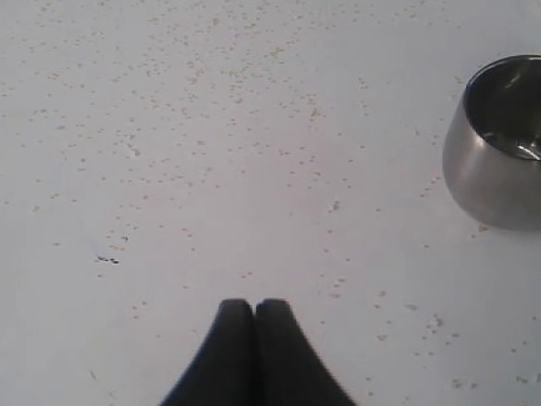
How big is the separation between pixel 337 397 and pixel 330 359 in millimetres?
251

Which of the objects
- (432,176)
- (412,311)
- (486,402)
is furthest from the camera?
(432,176)

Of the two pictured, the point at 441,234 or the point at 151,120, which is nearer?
the point at 441,234

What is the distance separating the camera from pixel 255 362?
92 millimetres

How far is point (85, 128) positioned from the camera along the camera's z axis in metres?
0.426

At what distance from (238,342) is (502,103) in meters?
0.283

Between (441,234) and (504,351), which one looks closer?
(504,351)

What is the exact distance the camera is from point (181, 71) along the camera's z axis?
443 mm

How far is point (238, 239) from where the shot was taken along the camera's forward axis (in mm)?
368

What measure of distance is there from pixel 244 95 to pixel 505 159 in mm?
192

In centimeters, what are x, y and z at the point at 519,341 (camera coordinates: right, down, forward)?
(12.5, 7.0, 32.2)

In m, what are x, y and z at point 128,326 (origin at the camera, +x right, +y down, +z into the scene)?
(-0.080, 0.070, 0.347)

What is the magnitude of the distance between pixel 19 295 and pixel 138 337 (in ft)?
0.265

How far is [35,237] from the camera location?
1.257 ft

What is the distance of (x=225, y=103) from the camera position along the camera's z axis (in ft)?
1.390

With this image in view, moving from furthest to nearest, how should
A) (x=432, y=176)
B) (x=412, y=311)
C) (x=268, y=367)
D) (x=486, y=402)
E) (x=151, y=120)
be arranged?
(x=151, y=120), (x=432, y=176), (x=412, y=311), (x=486, y=402), (x=268, y=367)

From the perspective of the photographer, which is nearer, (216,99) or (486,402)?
(486,402)

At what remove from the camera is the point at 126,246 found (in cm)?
37.4

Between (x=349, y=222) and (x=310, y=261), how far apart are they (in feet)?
0.111

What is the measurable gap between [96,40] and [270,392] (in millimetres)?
435

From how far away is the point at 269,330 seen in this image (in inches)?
4.00

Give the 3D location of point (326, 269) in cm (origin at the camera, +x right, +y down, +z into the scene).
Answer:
(3.2, 3.8, 35.3)

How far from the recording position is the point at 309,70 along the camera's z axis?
43.1 centimetres
